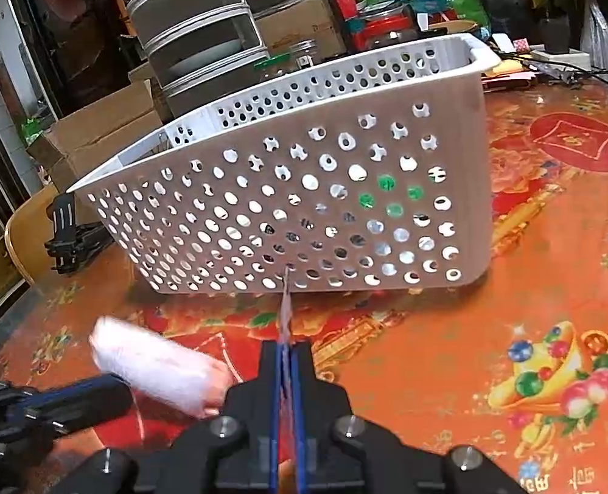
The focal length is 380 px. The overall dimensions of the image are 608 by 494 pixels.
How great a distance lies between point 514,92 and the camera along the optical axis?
0.502 meters

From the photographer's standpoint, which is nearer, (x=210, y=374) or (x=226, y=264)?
(x=210, y=374)

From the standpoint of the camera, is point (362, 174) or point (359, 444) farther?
point (362, 174)

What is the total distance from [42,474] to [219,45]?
30.73 inches

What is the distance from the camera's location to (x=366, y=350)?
202 mm

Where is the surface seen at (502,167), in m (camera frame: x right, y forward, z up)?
(0.190, 0.317, 0.076)

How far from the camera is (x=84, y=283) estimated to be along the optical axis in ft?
1.385

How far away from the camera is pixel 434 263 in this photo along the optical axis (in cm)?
19.7

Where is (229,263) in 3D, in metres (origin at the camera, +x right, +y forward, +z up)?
(-0.049, 0.246, -0.011)

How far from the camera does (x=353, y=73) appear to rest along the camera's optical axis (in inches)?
13.21

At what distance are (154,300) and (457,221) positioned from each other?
0.270 m

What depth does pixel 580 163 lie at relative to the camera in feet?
0.908

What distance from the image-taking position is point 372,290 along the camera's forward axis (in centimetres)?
24.2

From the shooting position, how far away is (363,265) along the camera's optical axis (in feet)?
0.692

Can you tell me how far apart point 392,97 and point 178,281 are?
0.217m

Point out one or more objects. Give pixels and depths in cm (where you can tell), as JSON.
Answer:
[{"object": "thin packet", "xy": [285, 304]}, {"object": "orange patterned tabletop", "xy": [591, 311], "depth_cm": 16.0}, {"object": "white perforated basket", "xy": [317, 200], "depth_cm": 18.8}]

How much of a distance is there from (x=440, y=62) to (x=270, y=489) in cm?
34.2

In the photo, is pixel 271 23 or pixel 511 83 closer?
pixel 511 83
